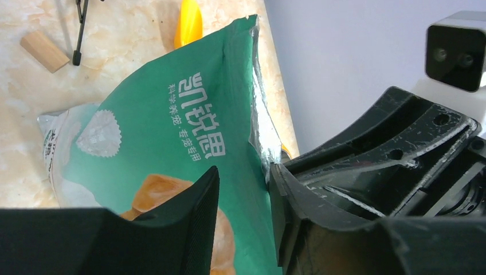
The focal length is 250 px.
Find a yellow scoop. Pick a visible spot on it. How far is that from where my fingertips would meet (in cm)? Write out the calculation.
Where the fingertips would meet: pixel (247, 169), depth ≈ 14.9 cm
Yellow scoop: pixel (189, 26), depth ≈ 49.1 cm
Forward = object depth − fingertip depth = 49.1 − 14.9 = 34.2 cm
Right of the fingertips ≈ -11.4 cm
Down from the fingertips ≈ -24.2 cm
Total distance = √(forward² + right² + down²) = √(34.2² + (-11.4)² + (-24.2)²) = 43.4 cm
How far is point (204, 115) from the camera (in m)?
0.163
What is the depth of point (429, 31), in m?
0.169
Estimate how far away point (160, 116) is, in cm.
17.9
